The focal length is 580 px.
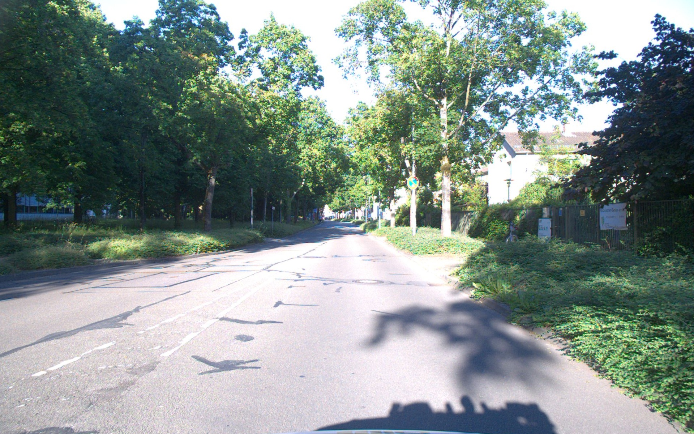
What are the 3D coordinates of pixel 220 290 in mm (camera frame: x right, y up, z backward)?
(-2681, -1481, -11820)

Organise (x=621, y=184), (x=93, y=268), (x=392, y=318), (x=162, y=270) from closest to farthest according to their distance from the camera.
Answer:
(x=392, y=318), (x=621, y=184), (x=162, y=270), (x=93, y=268)

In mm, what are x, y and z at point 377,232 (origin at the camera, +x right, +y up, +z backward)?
(2020, -1467, -46592)

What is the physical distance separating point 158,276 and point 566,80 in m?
17.2

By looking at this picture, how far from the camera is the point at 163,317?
28.3ft

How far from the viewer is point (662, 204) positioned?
15077 millimetres

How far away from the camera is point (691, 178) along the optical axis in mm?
13750

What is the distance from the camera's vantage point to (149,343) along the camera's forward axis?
6707mm

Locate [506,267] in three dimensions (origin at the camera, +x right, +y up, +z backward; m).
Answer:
(3.26, -1.10, -12.38)

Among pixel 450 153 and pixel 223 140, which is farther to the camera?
pixel 223 140

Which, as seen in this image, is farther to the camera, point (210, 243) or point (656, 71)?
point (210, 243)

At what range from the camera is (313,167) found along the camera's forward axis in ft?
224

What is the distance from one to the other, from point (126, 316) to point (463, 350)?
4979 mm

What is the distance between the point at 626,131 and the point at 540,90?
10.4 metres

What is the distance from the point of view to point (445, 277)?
50.9 feet

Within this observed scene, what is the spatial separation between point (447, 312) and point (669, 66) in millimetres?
10902

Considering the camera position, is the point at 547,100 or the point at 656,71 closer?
the point at 656,71

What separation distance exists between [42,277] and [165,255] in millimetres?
6488

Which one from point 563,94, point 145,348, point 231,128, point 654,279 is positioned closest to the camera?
point 145,348

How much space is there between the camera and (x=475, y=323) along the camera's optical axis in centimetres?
864

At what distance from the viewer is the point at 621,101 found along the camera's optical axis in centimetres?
1510

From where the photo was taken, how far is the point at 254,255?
24.2m

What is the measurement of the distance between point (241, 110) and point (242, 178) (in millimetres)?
22252
